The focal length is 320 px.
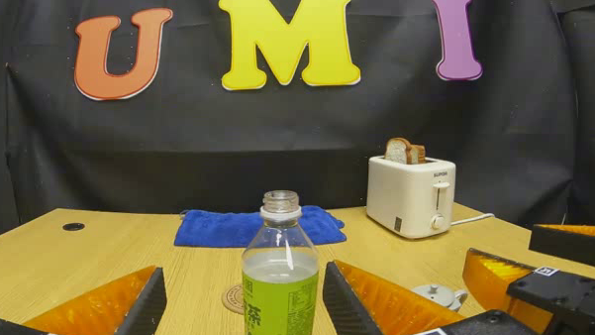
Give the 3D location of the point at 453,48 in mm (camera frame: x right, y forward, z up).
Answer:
(439, 726, 345)

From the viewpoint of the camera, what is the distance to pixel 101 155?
672mm

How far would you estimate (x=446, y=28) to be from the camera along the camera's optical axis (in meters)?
0.716

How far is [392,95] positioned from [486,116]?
313 millimetres

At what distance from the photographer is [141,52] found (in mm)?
669

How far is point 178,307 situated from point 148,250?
0.203 metres

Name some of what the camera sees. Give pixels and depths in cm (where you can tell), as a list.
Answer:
- water bottle (280, 287)
- wooden table (23, 263): 34.7 cm

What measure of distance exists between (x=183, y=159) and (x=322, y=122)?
336 millimetres

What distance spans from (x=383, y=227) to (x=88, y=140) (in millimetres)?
735

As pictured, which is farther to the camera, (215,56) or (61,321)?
(215,56)

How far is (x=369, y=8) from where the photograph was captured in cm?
70.0

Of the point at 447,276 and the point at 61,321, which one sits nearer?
the point at 61,321

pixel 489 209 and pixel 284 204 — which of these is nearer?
pixel 284 204

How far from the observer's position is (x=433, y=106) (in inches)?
29.37

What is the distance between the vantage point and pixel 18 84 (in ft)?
1.987

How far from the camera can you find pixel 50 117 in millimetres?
638

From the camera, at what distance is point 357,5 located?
0.696 m

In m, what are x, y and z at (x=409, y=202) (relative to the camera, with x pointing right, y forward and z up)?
(0.205, 0.550, -0.074)
